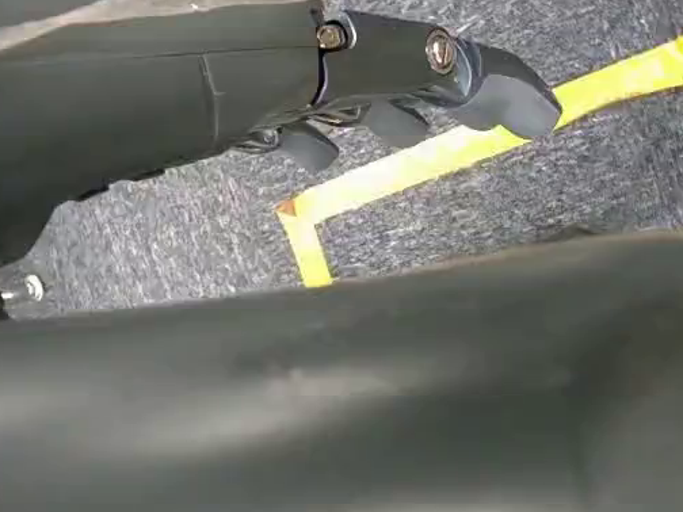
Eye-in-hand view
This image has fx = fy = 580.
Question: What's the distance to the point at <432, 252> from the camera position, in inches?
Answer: 27.3 in, roughly.

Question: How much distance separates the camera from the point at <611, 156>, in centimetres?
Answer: About 57.5 cm.

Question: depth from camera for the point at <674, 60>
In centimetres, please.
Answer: About 53.1 cm.

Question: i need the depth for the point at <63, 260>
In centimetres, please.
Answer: It's about 103.6 cm away.

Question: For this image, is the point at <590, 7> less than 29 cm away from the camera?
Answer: no

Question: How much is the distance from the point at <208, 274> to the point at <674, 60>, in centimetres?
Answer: My estimate is 65.8 cm.

